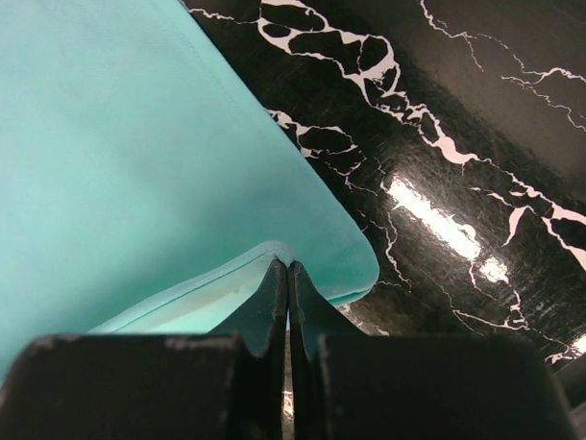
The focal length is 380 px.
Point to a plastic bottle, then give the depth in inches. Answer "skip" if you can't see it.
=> skip
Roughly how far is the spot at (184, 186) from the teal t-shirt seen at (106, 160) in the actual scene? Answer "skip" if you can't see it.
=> 2.1 inches
